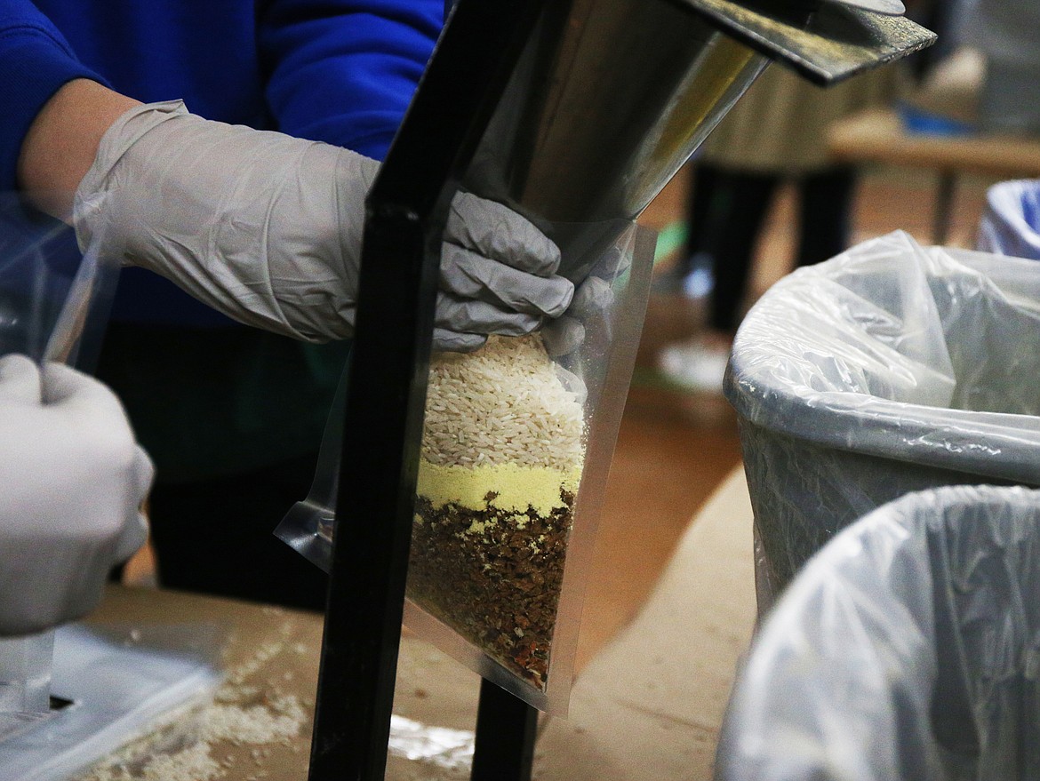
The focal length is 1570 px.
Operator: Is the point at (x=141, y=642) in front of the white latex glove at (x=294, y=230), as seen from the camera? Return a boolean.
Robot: false
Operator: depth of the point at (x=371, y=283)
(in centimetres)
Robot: 60.3
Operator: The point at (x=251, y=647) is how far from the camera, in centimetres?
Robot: 87.9
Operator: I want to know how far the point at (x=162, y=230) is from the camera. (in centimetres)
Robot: 67.1
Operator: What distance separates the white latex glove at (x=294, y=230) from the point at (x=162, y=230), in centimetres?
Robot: 6.1
